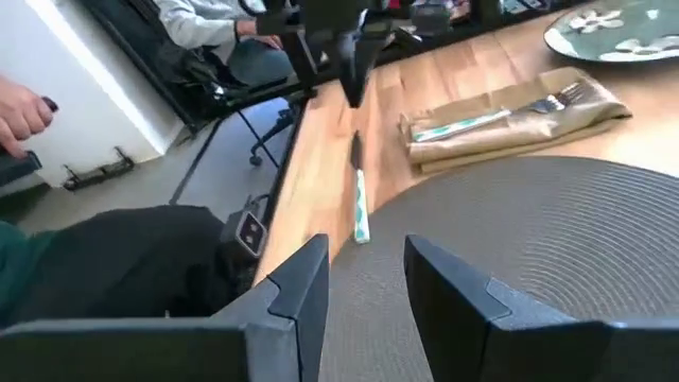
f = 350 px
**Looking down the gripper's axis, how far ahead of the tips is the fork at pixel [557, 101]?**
The fork at pixel [557, 101] is 32 cm ahead.

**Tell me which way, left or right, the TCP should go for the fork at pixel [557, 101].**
It's right for the fork at pixel [557, 101].

